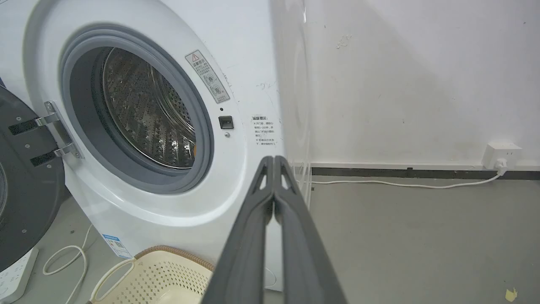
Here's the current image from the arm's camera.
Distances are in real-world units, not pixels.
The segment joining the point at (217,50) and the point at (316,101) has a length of 58.1 centimeters.
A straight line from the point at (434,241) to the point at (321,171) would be 45.5 centimeters long.
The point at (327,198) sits 82.4 centimeters from the camera.
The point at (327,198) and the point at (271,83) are 66.4 centimeters apart.
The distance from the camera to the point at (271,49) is 24.8 centimeters.
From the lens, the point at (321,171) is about 92.9 centimeters away.
